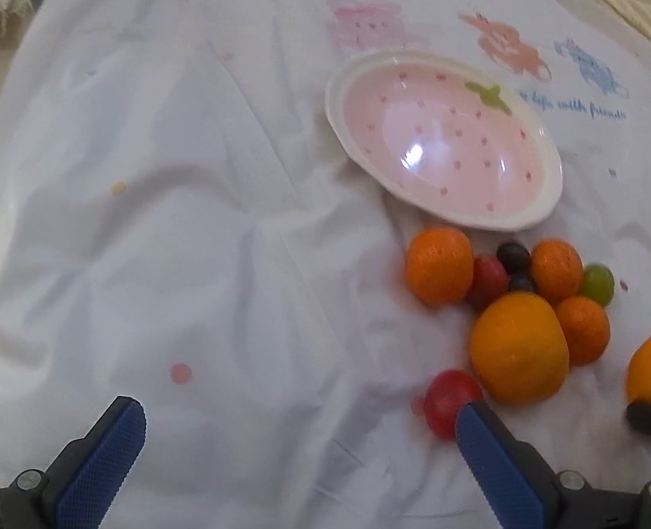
Input: Quick one: depth of pixel <462, 325>? No need to be exact.
Output: around 20 cm
Input: What's the distance to pixel <47, 144> from the camera position? No need to be exact.
Output: around 21 cm
Input: Who's closer to the camera, pixel <477, 276> or pixel <239, 501>?
Output: pixel <239, 501>
Input: Checking: how far is pixel <113, 143> from my camera right now? No need to be exact.
Output: around 22 cm
